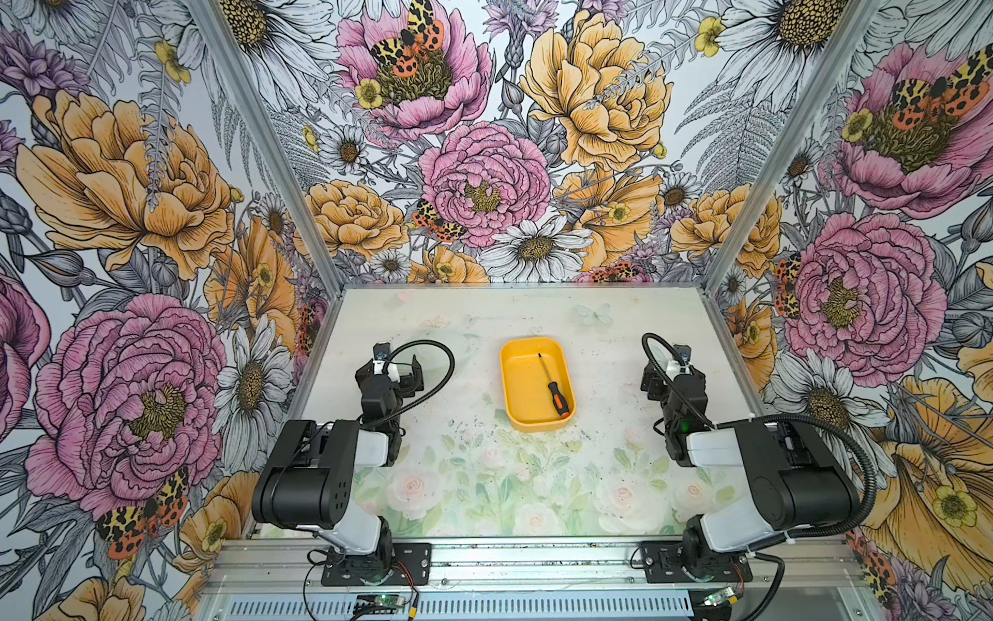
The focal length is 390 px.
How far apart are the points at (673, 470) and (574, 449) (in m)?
0.221
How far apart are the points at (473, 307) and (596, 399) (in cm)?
45.0
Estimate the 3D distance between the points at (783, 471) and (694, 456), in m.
0.207
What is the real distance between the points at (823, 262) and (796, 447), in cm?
51.6
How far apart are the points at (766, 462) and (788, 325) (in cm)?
60.6
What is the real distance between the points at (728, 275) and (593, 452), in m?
0.710
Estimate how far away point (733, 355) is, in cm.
112.4
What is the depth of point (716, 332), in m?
1.148
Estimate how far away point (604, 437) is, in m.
0.923
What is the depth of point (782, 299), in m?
0.960
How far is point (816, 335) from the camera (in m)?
0.855
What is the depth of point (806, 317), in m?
0.884
